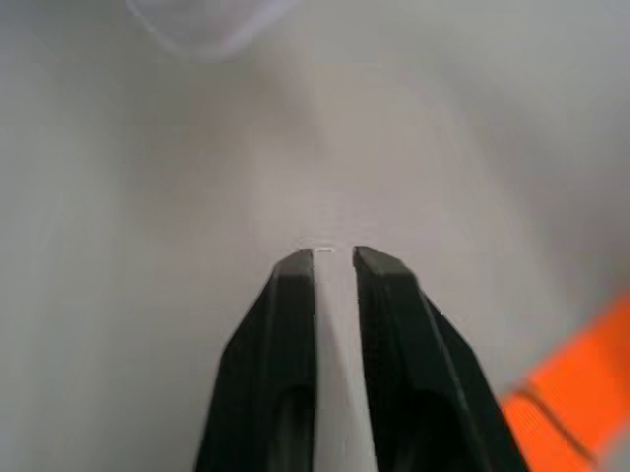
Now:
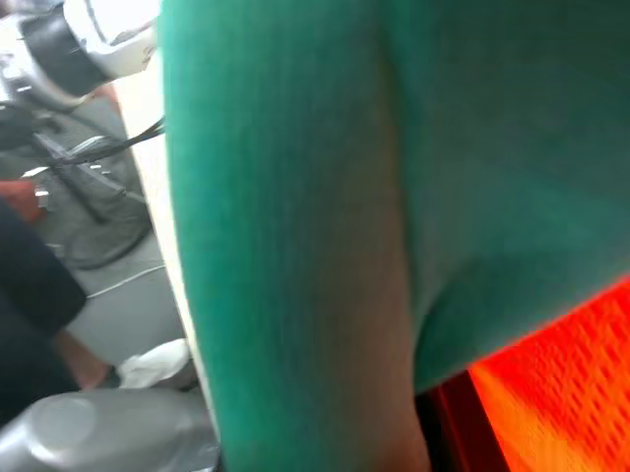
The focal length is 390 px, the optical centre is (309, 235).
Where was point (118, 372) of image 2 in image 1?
out of view
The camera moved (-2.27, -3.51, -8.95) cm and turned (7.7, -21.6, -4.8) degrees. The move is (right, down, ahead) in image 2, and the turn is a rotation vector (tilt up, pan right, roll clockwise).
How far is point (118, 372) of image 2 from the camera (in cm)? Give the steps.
In image 1: out of view, so can't triangulate
Depth by eye ≈ 90.9 cm
